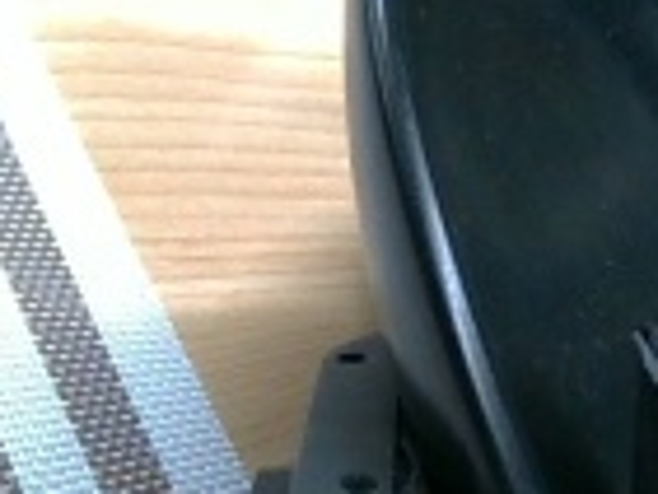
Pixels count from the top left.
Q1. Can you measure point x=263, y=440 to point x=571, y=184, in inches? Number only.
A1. 3

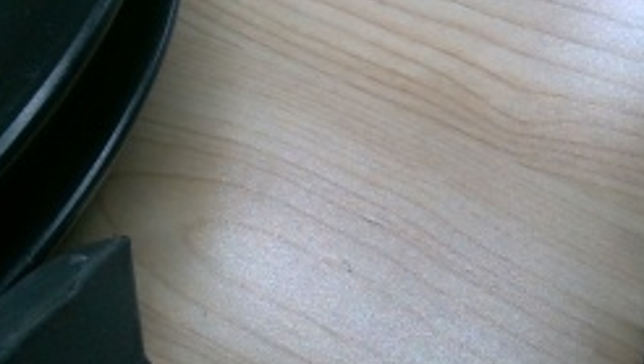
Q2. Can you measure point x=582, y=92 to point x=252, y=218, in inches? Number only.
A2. 3

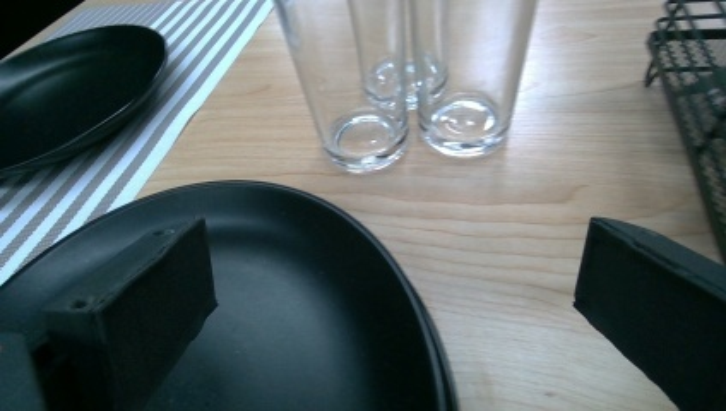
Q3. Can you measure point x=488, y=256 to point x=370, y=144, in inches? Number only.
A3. 4

